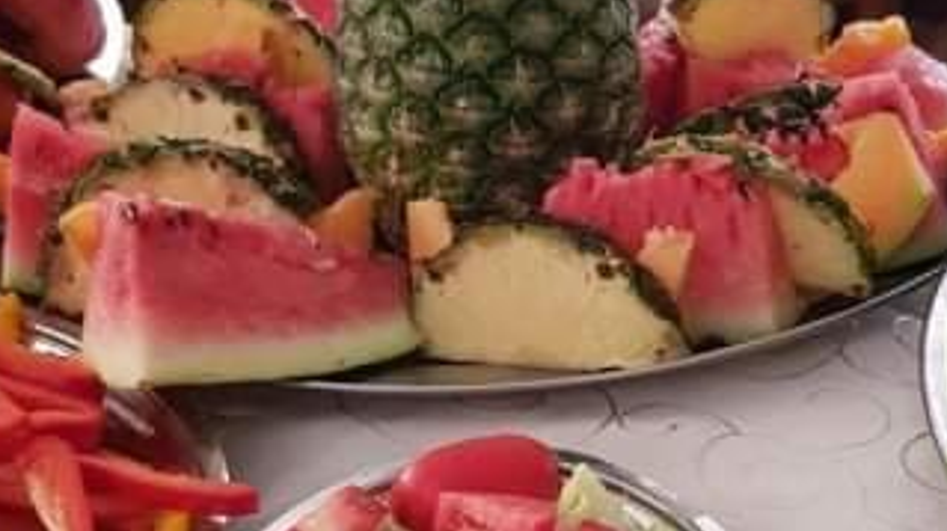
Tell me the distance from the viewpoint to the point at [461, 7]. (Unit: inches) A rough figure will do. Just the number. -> 35
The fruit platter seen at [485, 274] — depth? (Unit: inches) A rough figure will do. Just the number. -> 36
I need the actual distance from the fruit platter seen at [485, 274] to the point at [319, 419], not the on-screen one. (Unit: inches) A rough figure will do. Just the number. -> 3
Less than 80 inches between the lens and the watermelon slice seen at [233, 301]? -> Yep.
